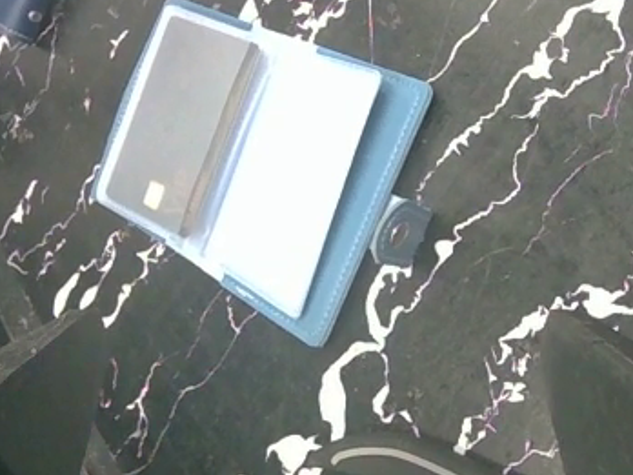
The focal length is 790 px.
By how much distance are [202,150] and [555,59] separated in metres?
0.15

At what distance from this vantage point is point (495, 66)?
0.886 ft

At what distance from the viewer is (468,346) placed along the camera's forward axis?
0.26 metres

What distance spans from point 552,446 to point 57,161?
0.29 metres

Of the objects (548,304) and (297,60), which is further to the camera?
(297,60)

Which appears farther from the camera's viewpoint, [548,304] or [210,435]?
[210,435]

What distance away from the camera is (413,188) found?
28.3 cm

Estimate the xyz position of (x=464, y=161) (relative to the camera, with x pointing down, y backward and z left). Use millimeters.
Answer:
(-27, -272, -51)

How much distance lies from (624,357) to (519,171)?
157 mm

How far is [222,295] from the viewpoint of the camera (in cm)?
33.0

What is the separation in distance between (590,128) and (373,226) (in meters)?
0.08

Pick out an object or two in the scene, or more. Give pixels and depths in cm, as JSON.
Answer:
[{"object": "holder", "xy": [261, 171], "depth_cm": 31.0}]

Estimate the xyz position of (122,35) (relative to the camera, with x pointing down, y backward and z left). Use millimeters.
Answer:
(-101, -394, 97)

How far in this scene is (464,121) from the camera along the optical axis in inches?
10.80

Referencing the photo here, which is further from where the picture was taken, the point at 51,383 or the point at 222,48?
the point at 222,48

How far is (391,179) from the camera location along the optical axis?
0.28 m

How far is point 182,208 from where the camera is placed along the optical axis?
332 millimetres

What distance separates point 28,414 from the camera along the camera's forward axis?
11.2 cm
